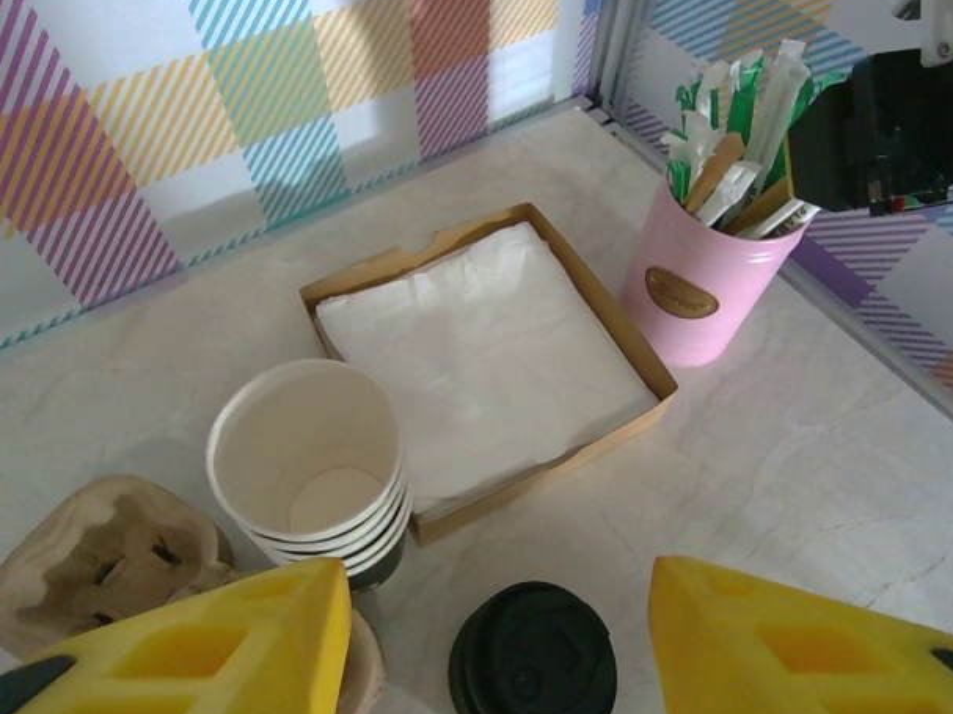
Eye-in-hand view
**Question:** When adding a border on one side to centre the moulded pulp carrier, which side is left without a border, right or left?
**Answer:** Right.

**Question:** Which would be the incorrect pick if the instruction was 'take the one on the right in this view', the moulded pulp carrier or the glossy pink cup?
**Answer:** The moulded pulp carrier.

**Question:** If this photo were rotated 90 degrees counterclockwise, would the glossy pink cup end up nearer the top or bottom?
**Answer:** Top.

